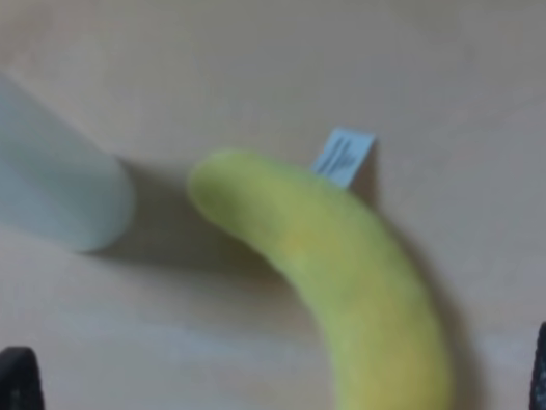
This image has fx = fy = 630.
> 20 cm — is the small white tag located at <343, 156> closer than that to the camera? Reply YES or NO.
NO
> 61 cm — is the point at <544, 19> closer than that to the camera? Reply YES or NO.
YES
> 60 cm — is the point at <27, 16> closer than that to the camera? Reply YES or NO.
YES
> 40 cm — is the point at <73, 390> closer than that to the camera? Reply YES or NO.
YES
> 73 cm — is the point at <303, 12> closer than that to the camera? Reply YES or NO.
YES
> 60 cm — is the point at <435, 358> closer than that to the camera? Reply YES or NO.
YES
